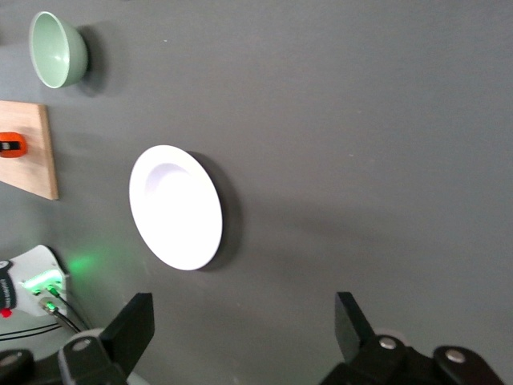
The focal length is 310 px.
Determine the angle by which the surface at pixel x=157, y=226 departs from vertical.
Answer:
66 deg
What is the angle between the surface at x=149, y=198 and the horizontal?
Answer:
30 deg
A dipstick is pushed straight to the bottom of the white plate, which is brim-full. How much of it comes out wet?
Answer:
1.1in
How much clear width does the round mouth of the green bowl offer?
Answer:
5.0in
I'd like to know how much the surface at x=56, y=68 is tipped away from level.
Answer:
40 deg
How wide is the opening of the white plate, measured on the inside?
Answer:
7.8in
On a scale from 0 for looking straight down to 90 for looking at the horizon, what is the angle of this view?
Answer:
35 deg
